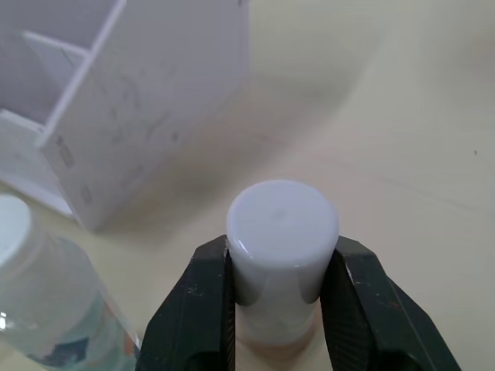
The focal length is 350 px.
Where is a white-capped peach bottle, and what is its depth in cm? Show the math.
Location: (282, 235)
Edges: (233, 263), (328, 263)
Apparent size = 328 - 233 = 95 px
Physical size ~ 2.1 cm
Distance = focal length * physical size / apparent size = 350 * 2.1 / 95 = 7.7 cm
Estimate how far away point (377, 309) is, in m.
0.06
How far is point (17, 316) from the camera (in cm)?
8.6
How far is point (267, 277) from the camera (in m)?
0.08
